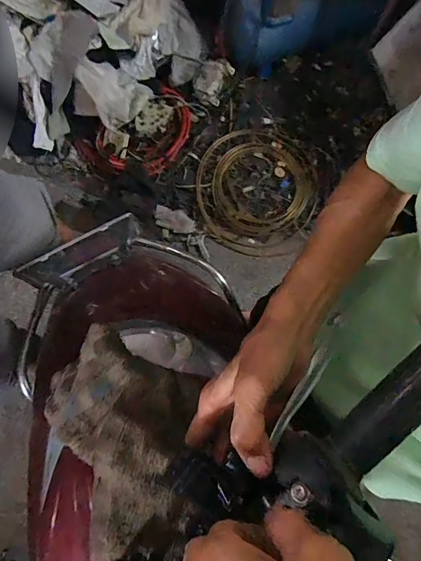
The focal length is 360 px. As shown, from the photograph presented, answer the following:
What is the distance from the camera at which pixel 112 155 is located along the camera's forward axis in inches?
49.95

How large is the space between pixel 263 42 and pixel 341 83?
32.1cm

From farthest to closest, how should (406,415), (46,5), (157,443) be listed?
(46,5) > (157,443) > (406,415)

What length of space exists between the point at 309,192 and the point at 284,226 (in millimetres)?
154

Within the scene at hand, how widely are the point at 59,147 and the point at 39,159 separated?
86mm

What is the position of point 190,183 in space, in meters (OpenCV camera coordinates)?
(-0.072, -0.349, 1.307)

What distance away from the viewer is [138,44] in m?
1.162

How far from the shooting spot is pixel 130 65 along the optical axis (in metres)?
1.176

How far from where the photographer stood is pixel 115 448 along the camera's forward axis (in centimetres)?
35.5

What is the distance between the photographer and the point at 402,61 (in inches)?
47.55

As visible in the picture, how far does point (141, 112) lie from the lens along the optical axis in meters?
1.226

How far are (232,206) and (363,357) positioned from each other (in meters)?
1.022

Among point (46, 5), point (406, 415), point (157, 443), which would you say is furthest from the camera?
point (46, 5)

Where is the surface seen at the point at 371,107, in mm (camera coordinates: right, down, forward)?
(594, -639, 1339)

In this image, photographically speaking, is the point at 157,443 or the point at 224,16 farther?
the point at 224,16

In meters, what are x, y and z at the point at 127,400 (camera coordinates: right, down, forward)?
(-0.087, 0.126, 0.381)

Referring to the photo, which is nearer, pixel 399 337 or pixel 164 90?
pixel 399 337

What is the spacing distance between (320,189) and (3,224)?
1031mm

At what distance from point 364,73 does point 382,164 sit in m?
1.260

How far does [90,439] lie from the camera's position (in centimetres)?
38.6

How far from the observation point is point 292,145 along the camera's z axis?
1.342m

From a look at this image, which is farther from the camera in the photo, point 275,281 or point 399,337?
point 275,281

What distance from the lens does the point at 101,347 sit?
418mm
